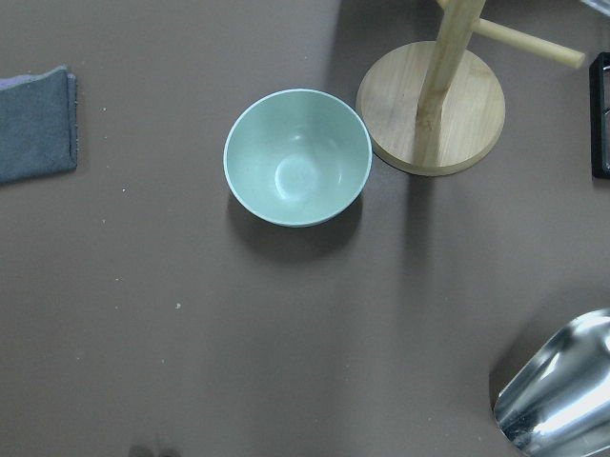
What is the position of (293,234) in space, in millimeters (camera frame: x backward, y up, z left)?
(-434, -8, 12)

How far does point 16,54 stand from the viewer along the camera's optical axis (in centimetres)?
51.3

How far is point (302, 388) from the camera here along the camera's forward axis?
39.5cm

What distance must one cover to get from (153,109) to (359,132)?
0.769 ft

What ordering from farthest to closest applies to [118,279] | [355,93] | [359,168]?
[355,93] → [118,279] → [359,168]

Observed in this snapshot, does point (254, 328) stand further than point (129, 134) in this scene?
No

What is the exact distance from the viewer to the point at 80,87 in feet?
1.624

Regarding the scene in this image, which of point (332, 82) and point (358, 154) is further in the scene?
point (332, 82)

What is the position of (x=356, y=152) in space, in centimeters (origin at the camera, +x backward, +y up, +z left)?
(-40.6, 6.9, -4.8)

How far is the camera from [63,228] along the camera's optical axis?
451 mm

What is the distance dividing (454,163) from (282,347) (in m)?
0.242

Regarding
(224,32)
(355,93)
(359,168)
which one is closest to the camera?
(359,168)

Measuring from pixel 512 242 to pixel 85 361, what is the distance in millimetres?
419

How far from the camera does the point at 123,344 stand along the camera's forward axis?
41.6cm

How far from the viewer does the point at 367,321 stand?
0.407 meters

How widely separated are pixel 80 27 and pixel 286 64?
0.253m

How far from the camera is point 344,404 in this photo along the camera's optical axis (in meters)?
0.390

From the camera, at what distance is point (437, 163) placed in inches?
16.98

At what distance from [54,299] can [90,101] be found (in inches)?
8.64

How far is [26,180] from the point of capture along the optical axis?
468 mm

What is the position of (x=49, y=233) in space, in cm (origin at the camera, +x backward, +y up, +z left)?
(-45.0, -0.7, 26.3)

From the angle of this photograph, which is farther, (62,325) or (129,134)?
(129,134)

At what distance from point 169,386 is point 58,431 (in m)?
0.108
